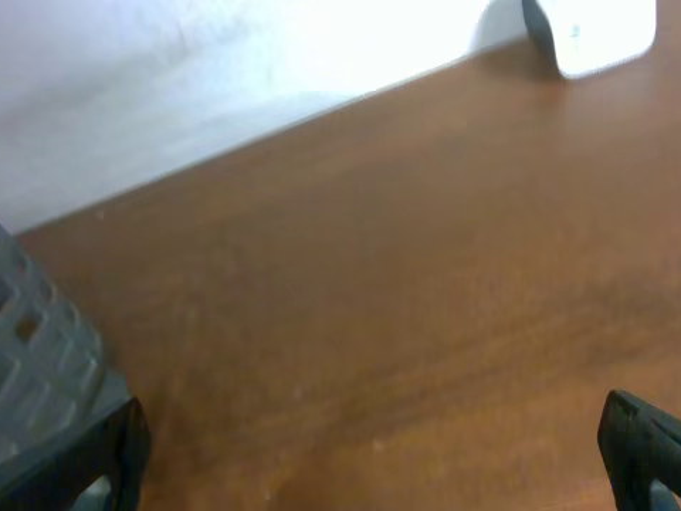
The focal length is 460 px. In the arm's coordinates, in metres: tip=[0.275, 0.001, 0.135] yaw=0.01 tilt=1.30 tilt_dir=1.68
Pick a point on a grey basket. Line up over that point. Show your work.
Grey basket: at (14, 371)
Going straight down, the gripper lands: below the picture
Gap right in the picture: about -0.216 m
Gap up in the picture: about 0.086 m
Picture right, in the arm's axes = (cos(yaw), sin(yaw)) = (cos(0.01), sin(0.01)) = (1.000, 0.010)
Picture up, in the arm's axes = (-sin(yaw), cos(yaw)) = (-0.010, 1.000)
Move = gap right * picture right + gap up * picture up = -0.216 * (1.000, 0.010) + 0.086 * (-0.010, 1.000) = (-0.217, 0.084) m
Target = tip + move = (0.275, 0.001) + (-0.217, 0.084) = (0.058, 0.085) m
Length of the move = sqrt((-0.217)^2 + 0.084^2) = 0.233 m
Already lined up (within 0.02 m)? 0.233 >= 0.02, so no
